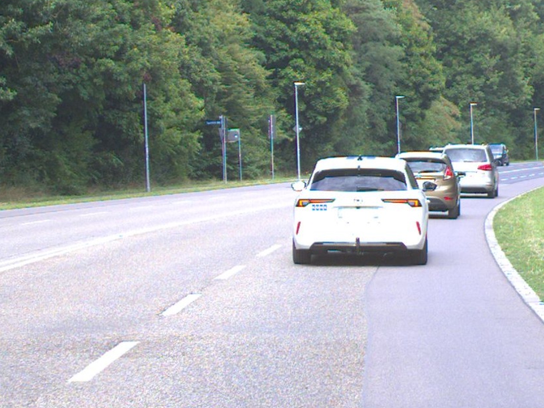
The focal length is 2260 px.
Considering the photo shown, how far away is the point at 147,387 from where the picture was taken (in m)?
14.2

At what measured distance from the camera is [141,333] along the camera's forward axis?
723 inches

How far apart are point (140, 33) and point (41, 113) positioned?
4669 mm

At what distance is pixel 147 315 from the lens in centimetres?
2006

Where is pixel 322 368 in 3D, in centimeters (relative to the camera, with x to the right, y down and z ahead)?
(34, 111, 1535)

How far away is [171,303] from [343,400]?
867 cm

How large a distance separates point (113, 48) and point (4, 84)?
12.5 ft

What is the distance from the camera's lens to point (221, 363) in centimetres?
1583

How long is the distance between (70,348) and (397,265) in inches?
493

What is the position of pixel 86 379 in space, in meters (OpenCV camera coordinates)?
(-1.19, 1.12, 14.59)

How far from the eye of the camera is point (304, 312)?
20.8 meters

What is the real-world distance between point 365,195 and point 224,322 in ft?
30.3

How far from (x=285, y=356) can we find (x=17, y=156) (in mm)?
60134

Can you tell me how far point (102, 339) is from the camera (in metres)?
17.7

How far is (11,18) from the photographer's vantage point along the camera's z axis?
70.1 m

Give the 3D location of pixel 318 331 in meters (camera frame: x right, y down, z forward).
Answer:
(0.38, 1.04, 18.60)

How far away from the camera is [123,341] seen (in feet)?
58.2

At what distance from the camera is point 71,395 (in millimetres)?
13669
